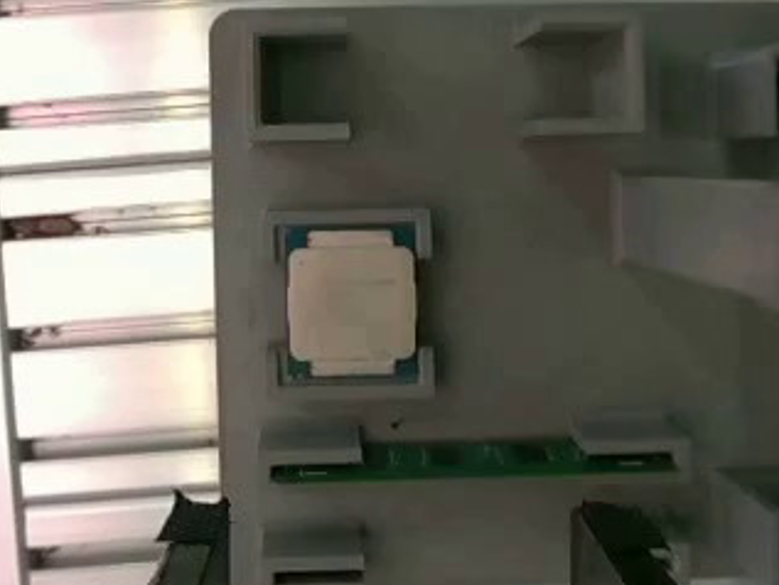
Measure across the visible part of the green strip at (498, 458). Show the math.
True span ~ 13.1 cm
Opposite edges: (278, 465), (666, 453)
Span in pixels = sqrt((666 - 278)**2 + (465 - 453)**2) = 388 px
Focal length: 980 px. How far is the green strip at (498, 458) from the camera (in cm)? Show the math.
Distance = focal length * true span / span in pixels = 980 * 13.1 / 388 = 33.1 cm
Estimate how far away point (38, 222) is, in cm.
35.1
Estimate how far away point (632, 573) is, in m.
0.121
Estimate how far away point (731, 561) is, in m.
0.331
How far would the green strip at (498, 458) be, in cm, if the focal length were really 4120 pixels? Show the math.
Distance = focal length * true span / span in pixels = 4120 * 13.1 / 388 = 139.1 cm
